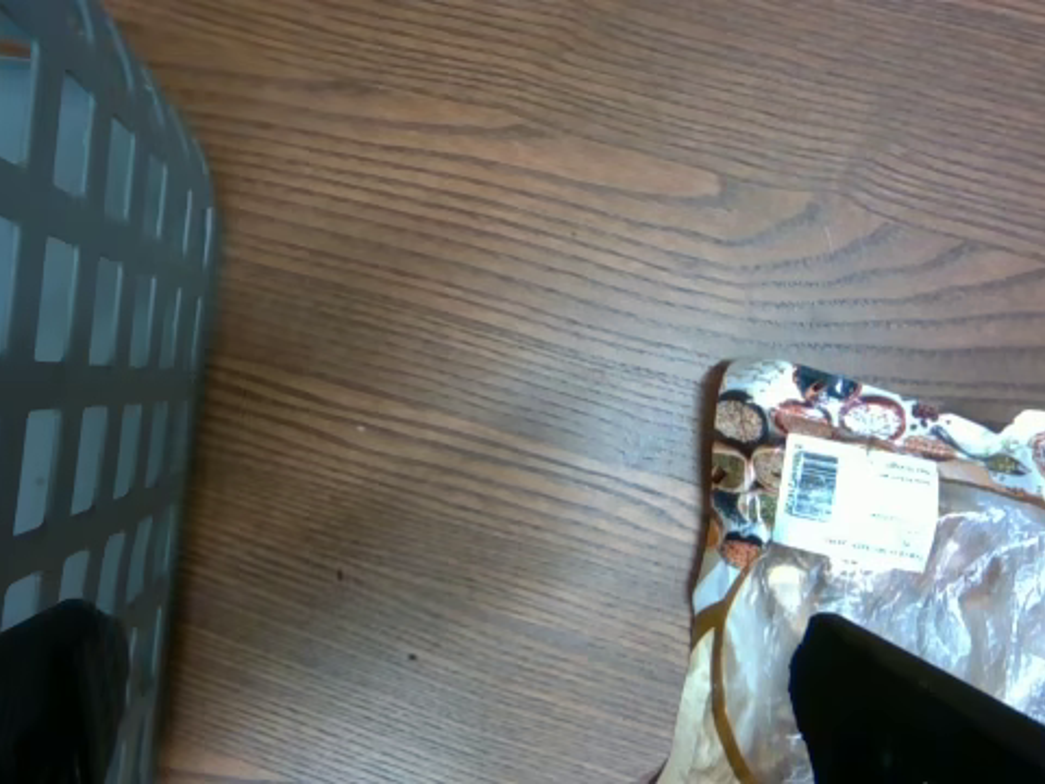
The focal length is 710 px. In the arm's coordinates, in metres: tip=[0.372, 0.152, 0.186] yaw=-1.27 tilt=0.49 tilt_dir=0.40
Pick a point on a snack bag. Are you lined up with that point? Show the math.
Snack bag: at (935, 525)
Where the gripper would land: (473, 491)
Gap right in the picture ~ 0.160 m
Gap up in the picture ~ -0.006 m
Picture right, in the arm's axes = (cos(yaw), sin(yaw)) = (cos(-1.27), sin(-1.27)) = (0.296, -0.955)
Picture up, in the arm's axes = (-sin(yaw), cos(yaw)) = (0.955, 0.296)
Move = gap right * picture right + gap up * picture up = 0.160 * (0.296, -0.955) + (-0.006) * (0.955, 0.296) = (0.042, -0.155) m
Target = tip + move = (0.372, 0.152) + (0.042, -0.155) = (0.414, -0.003) m
Distance to move = sqrt(0.042**2 + (-0.155)**2) = 0.161 m
Lined up (within 0.02 m)? 0.161 >= 0.02, so no
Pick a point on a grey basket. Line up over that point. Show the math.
Grey basket: at (9, 286)
Where the gripper would land: (473, 491)
Gap right in the picture ~ -0.090 m
Gap up in the picture ~ 0.056 m
Picture right, in the arm's axes = (cos(yaw), sin(yaw)) = (cos(-1.27), sin(-1.27)) = (0.296, -0.955)
Picture up, in the arm's axes = (-sin(yaw), cos(yaw)) = (0.955, 0.296)
Move = gap right * picture right + gap up * picture up = -0.090 * (0.296, -0.955) + 0.056 * (0.955, 0.296) = (0.027, 0.103) m
Target = tip + move = (0.372, 0.152) + (0.027, 0.103) = (0.399, 0.255) m
Distance to move = sqrt(0.027**2 + 0.103**2) = 0.106 m
Already lined up (within 0.02 m)? 0.106 >= 0.02, so no
